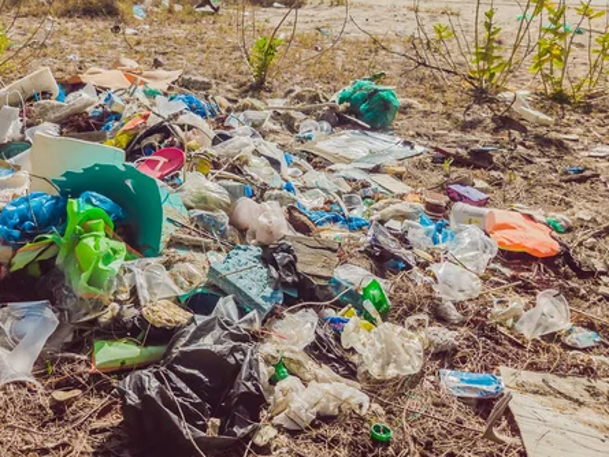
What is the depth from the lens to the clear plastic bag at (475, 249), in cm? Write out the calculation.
Edge pixels: (454, 231), (495, 257)
Physical size across the view: about 28.7 cm
Size in the image = sqrt((495 - 454)^2 + (257 - 231)^2) = 49 px
Focal length: about 580 px
Distance = focal length * physical size / size in the image = 580 * 28.7 / 49 = 339.7 cm
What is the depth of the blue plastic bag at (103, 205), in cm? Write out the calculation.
Edge pixels: (83, 192), (124, 220)
Physical size across the view: about 24.5 cm
Size in the image = sqrt((124 - 83)^2 + (220 - 192)^2) = 50 px
Distance = focal length * physical size / size in the image = 580 * 24.5 / 50 = 284.2 cm
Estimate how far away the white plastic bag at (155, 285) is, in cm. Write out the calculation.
Edge pixels: (121, 269), (181, 293)
Physical size across the view: about 31.0 cm
Size in the image = sqrt((181 - 121)^2 + (293 - 269)^2) = 65 px
Distance = focal length * physical size / size in the image = 580 * 31.0 / 65 = 276.6 cm
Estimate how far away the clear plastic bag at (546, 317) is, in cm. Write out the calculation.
Edge pixels: (515, 324), (571, 324)
Physical size across the view: about 28.0 cm
Size in the image = 571 - 515 = 56 px
Distance = focal length * physical size / size in the image = 580 * 28.0 / 56 = 290.0 cm
